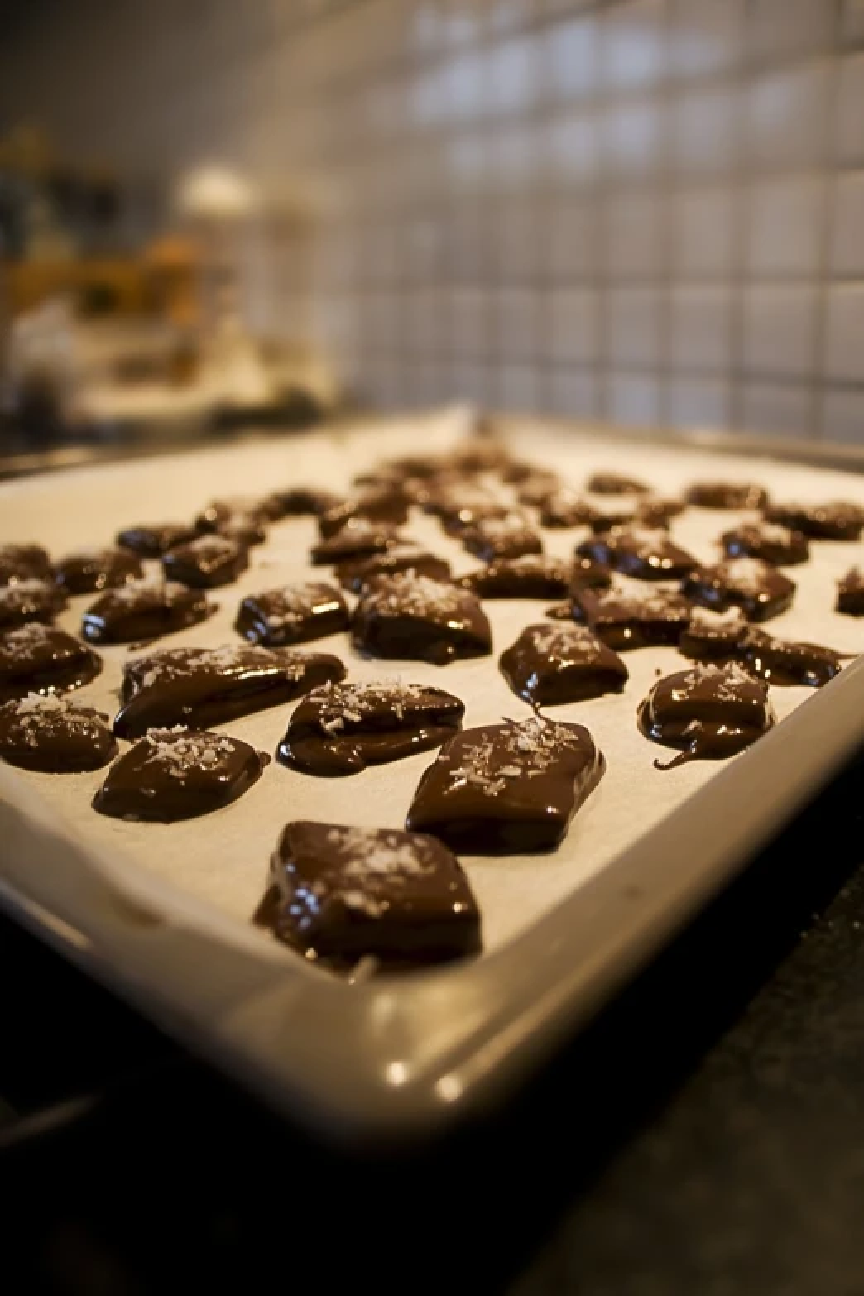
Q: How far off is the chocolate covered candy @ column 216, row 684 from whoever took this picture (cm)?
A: About 34.3 centimeters from the camera.
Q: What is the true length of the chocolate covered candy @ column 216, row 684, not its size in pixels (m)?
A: It comes to about 0.047 meters.
